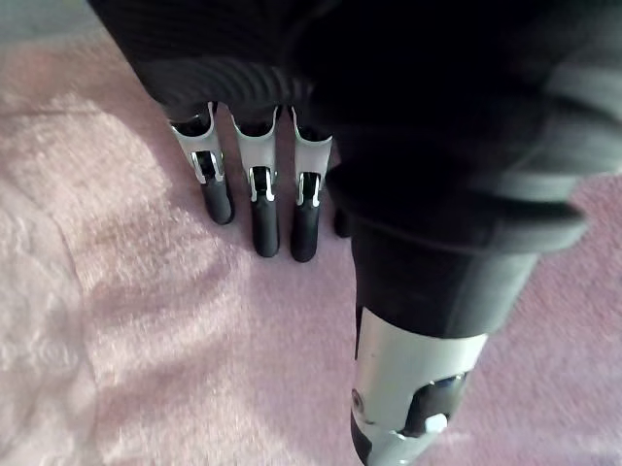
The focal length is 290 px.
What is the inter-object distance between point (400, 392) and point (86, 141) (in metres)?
0.149

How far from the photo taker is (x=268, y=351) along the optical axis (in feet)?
0.497

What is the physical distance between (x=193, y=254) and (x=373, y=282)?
0.108 metres

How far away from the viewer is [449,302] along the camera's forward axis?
0.056 meters

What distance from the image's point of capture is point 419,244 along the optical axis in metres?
0.052

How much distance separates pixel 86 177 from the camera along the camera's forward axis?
123 mm

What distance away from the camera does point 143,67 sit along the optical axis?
0.234 ft

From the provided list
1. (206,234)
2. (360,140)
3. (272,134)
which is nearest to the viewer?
(360,140)

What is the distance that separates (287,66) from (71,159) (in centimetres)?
10.9

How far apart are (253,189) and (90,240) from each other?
75 mm

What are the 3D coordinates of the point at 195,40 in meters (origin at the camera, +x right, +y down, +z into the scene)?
(-0.027, -0.044, 0.064)

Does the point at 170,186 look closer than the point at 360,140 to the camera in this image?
No

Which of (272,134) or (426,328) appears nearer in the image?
(426,328)

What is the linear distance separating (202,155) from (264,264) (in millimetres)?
58

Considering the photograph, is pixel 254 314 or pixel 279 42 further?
pixel 254 314

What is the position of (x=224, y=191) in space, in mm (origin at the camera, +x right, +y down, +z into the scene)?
(-42, -22, 131)

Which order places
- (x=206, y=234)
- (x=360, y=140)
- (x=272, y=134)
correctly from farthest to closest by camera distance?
1. (x=206, y=234)
2. (x=272, y=134)
3. (x=360, y=140)

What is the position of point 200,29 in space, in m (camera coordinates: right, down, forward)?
(-0.025, -0.044, 0.061)

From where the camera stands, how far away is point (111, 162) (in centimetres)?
12.6

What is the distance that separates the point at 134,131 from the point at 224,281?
0.078 meters

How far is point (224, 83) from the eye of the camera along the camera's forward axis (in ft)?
0.250

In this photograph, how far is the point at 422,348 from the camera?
63 mm

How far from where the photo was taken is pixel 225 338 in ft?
0.491
